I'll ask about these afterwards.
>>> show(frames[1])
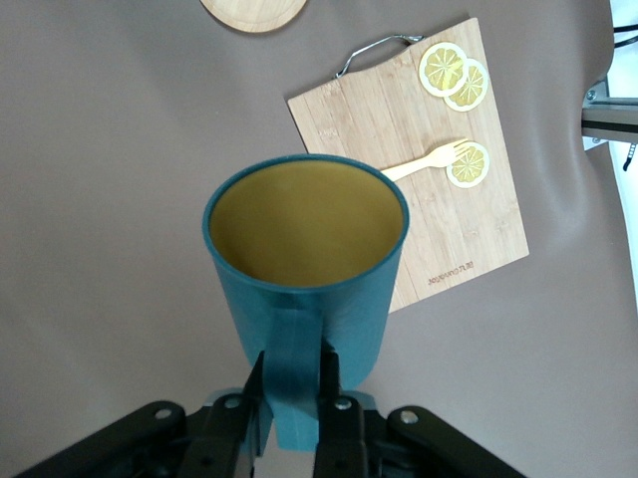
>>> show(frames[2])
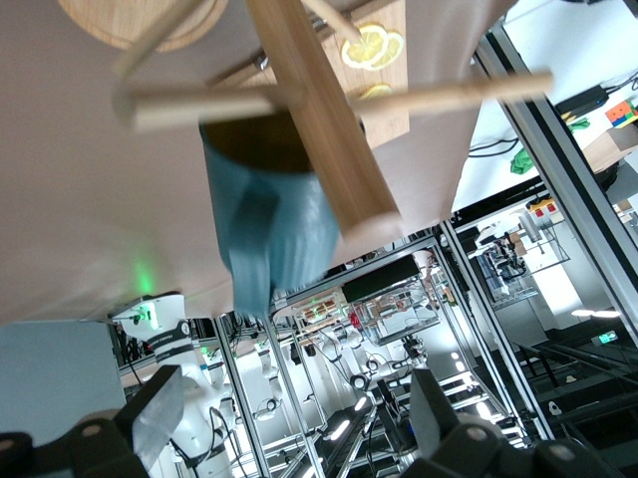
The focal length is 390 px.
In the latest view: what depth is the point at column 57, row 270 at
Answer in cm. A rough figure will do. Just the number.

75

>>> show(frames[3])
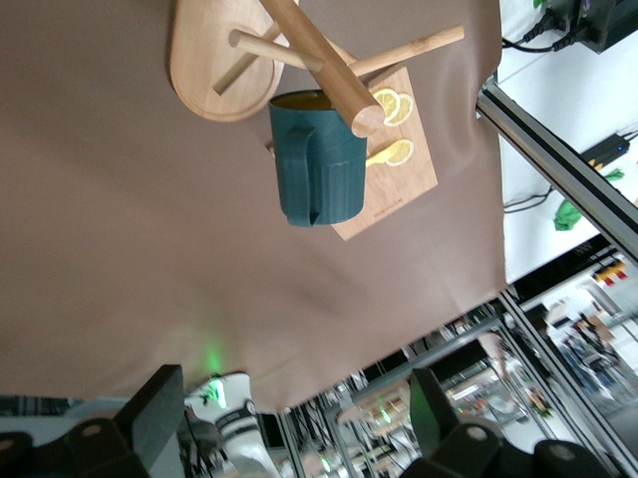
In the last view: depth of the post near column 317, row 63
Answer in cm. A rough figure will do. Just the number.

27

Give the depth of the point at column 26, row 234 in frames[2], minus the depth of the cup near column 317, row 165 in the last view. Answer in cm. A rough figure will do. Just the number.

30

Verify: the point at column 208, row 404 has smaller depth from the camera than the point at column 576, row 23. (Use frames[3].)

No

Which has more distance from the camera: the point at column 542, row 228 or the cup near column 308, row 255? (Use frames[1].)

point at column 542, row 228

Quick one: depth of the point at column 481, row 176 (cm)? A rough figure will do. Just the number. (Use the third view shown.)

90

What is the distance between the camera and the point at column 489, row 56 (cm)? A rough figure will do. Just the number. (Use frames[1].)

46

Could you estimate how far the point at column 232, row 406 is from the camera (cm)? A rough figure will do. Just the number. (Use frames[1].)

12

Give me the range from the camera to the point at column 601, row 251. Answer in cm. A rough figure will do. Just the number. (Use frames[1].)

59

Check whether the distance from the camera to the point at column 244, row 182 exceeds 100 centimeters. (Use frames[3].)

No

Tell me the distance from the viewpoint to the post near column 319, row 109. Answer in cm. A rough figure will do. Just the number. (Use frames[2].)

15

